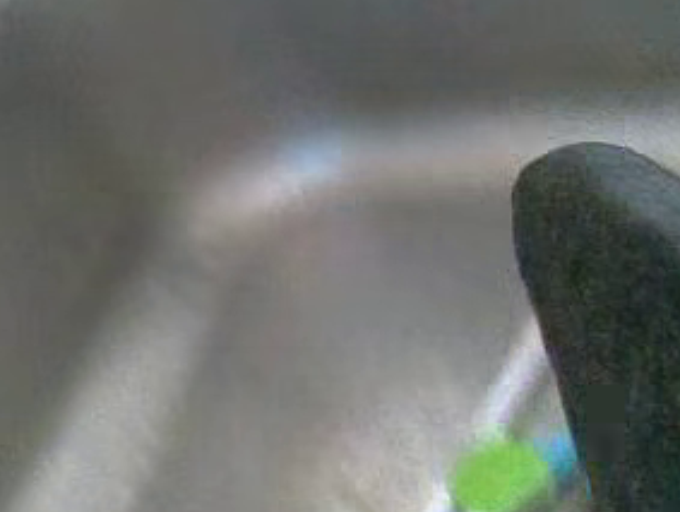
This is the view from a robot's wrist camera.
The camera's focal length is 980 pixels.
Quick check: how far is the green joint located at (498, 474) from the spot at pixel (325, 337)? Answer in cm.
approx. 7.9 cm
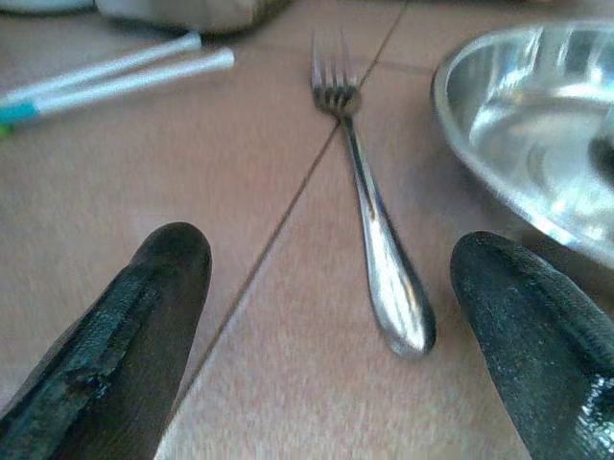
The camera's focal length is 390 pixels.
Quick check: how far is the spot at pixel (524, 272) from the fork located at (376, 260)? Answer in cm.
approx. 5.3 cm
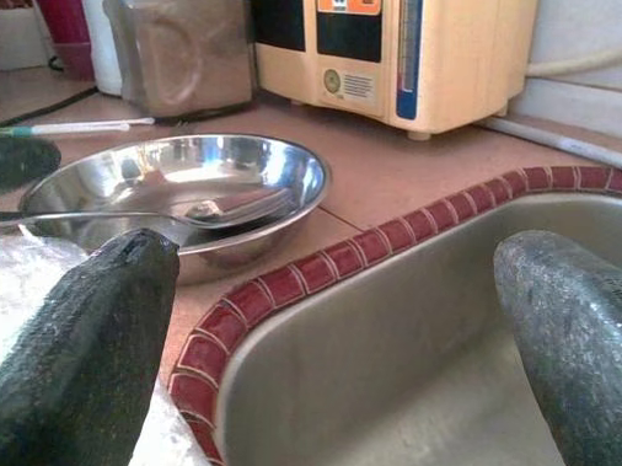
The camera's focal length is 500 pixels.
Quick check: how far is the spot at pixel (240, 165) from the spot at pixel (591, 33)? Answer in cm.
approx. 30.7 cm
